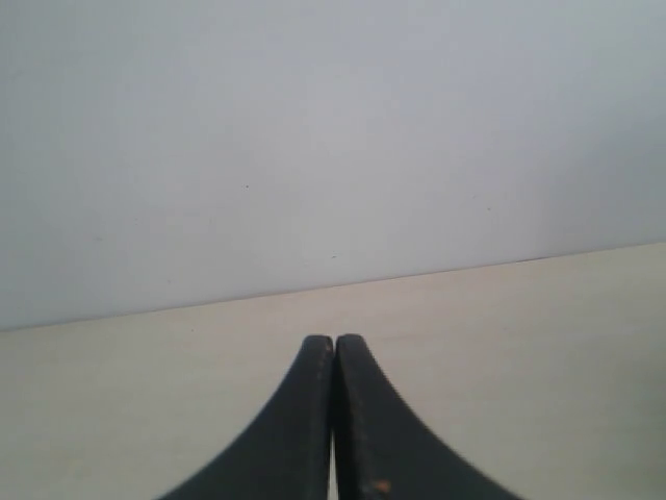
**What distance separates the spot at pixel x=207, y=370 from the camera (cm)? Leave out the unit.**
59.2

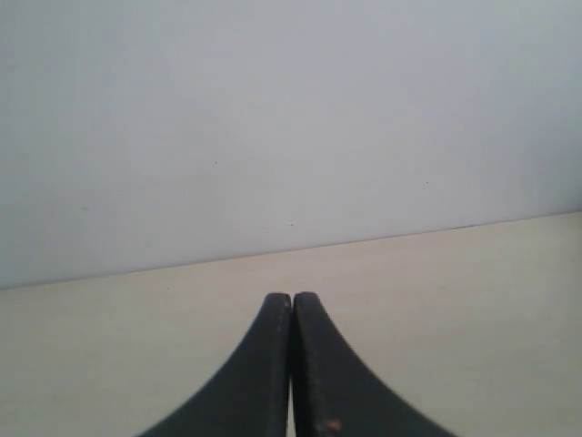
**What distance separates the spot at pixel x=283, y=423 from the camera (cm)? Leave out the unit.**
6.2

